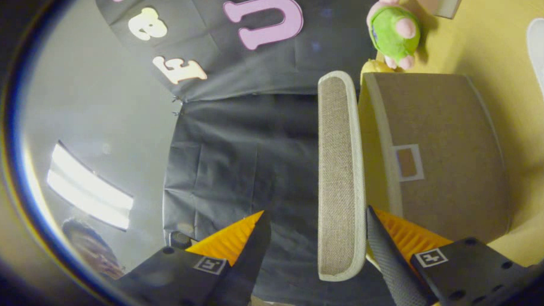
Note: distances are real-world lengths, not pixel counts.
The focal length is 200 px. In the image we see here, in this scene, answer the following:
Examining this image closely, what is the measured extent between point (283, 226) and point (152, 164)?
3.387 feet

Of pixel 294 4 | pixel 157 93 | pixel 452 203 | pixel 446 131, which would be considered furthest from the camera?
pixel 157 93

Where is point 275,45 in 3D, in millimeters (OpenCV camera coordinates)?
(-10, -567, 794)

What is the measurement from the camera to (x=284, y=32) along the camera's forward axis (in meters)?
0.705

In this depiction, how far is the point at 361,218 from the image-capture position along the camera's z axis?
0.119m

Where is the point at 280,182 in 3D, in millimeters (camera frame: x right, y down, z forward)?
(38, 173, 982)

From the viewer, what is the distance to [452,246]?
0.169 feet

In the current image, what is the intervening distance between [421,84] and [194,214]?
124.6cm

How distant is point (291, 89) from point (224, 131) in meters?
0.502

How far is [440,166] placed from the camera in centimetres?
13.3

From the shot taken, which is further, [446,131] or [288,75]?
[288,75]

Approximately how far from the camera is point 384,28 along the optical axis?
250 millimetres

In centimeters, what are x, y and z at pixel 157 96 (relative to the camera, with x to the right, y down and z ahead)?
(-96.5, -47.6, 134.7)

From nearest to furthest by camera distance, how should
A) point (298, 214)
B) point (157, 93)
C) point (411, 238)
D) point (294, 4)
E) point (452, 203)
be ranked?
point (411, 238)
point (452, 203)
point (294, 4)
point (298, 214)
point (157, 93)

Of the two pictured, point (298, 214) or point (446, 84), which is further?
point (298, 214)

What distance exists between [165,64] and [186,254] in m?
1.343

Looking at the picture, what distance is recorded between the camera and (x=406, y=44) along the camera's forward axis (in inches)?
9.80

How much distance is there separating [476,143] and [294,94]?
3.588ft

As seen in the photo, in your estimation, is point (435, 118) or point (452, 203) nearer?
point (452, 203)

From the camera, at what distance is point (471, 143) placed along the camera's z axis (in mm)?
127

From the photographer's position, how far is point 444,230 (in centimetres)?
11.1

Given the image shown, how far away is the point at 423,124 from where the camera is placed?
15.3 centimetres

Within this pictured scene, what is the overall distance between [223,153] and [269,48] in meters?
0.707
